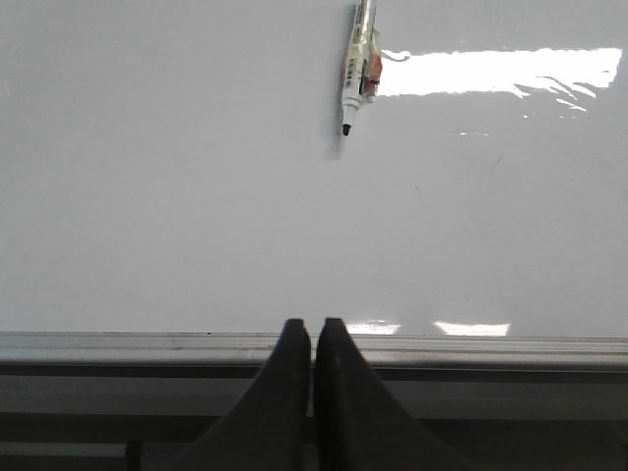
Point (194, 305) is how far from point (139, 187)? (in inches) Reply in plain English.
Just about 3.7 in.
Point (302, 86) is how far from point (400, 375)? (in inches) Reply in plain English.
Just about 8.6 in.
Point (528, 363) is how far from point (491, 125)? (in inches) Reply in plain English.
Just about 6.7 in.
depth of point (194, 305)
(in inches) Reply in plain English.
Around 12.7 in.
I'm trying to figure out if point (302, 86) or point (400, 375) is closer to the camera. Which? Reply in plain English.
Point (400, 375), by the look of it.
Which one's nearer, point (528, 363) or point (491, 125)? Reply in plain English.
Going with point (528, 363).
